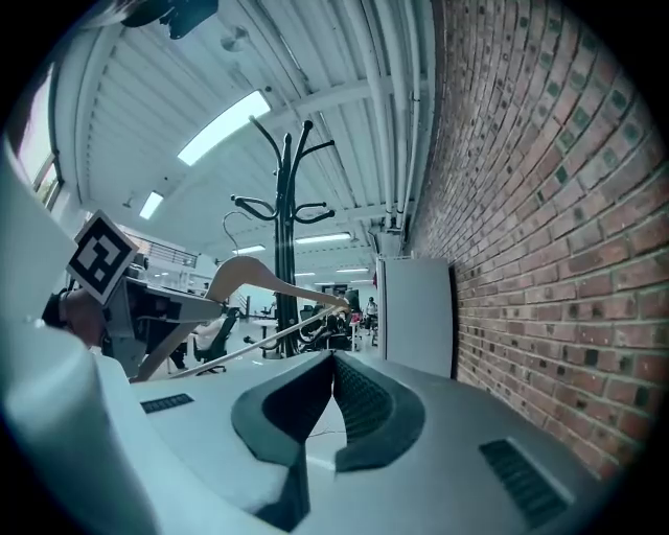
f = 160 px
Q1. distance camera pixel (397, 136)
Measure in cm.
A1. 117.5

Q2. distance camera pixel (404, 242)
Measure in cm.
A2. 340.1

Q3. distance camera pixel (198, 223)
Measure in cm.
A3. 293.9

Q4. distance camera pixel (440, 173)
Measure in cm.
A4. 109.5

